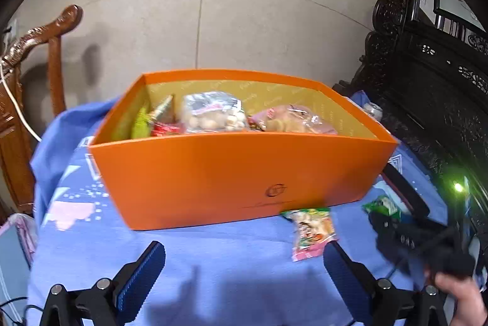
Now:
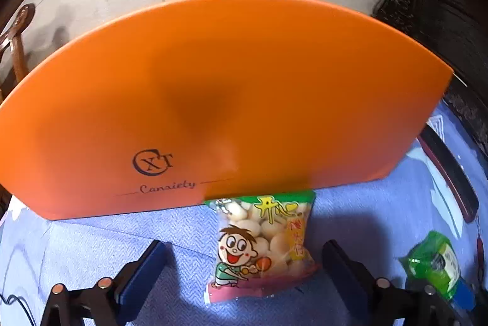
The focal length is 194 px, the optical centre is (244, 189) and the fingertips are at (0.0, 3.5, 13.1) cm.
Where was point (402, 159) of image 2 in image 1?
[370, 189]
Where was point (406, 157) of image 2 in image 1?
[373, 187]
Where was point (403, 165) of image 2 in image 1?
[371, 192]
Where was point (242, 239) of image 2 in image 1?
[306, 227]
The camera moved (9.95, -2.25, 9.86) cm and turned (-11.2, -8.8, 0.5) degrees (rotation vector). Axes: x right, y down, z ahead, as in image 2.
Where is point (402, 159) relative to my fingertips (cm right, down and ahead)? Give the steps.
Match in image 1: (370, 189)
Lens distortion: too large to triangulate
Estimated depth ≈ 13.9 cm
Right of the camera ≈ 15.3 cm
Down from the camera ≈ -2.8 cm
Offset = (right, down, depth) - fingertips = (15.3, -2.8, 13.9) - (0.0, 3.5, 13.1) = (15.3, -6.3, 0.8) cm
Between the fingers? no
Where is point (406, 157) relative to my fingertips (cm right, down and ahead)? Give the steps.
Match in image 1: (373, 187)
Lens distortion: too large to triangulate
Estimated depth ≈ 13.9 cm
Right of the camera ≈ 16.0 cm
Down from the camera ≈ -3.1 cm
Offset = (right, down, depth) - fingertips = (16.0, -3.1, 13.9) - (0.0, 3.5, 13.1) = (16.0, -6.6, 0.8) cm
Between the fingers? no
